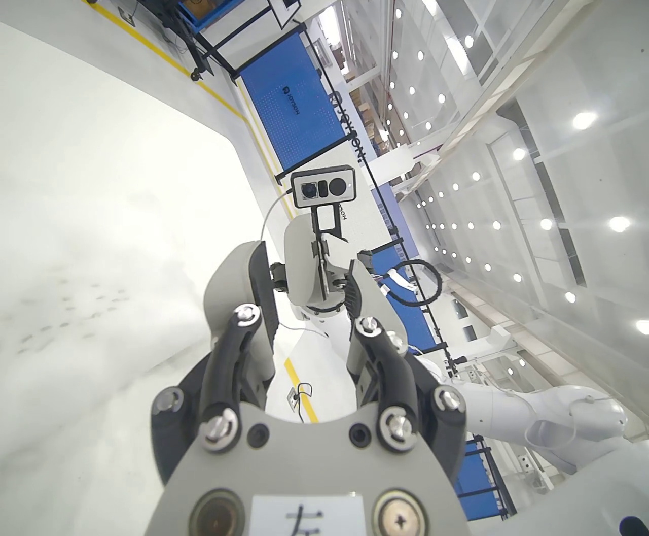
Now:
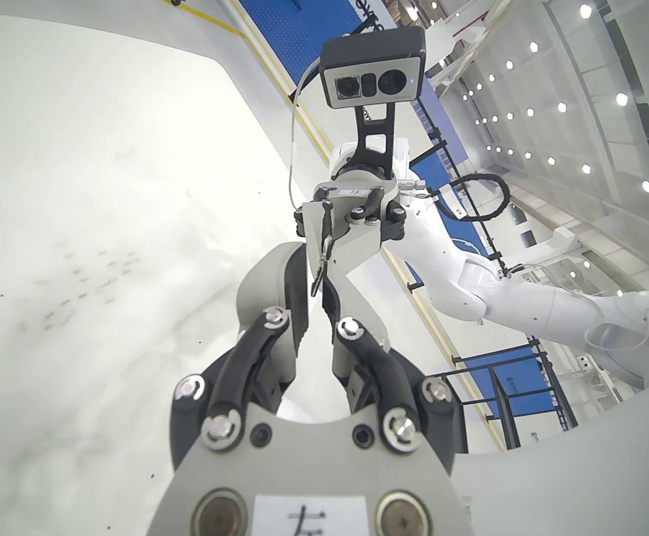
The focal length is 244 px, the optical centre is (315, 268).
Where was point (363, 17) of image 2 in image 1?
[346, 130]
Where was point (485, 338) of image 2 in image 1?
hidden
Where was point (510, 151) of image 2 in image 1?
[453, 254]
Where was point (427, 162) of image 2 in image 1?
[386, 252]
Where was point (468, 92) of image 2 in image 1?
[422, 202]
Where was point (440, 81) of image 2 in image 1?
[400, 190]
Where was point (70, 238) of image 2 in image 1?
[70, 265]
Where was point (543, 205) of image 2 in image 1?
[482, 304]
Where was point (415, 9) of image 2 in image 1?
[386, 132]
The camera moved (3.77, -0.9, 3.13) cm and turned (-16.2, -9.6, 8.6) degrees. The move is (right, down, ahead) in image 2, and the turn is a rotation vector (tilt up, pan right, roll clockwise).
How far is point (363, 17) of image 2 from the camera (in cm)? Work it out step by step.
Match in image 1: (346, 130)
Lens distortion: too large to triangulate
Depth by eye ≈ 225.3 cm
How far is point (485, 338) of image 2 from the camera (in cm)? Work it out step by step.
Match in image 1: hidden, so can't triangulate
Depth by eye ≈ 337.0 cm
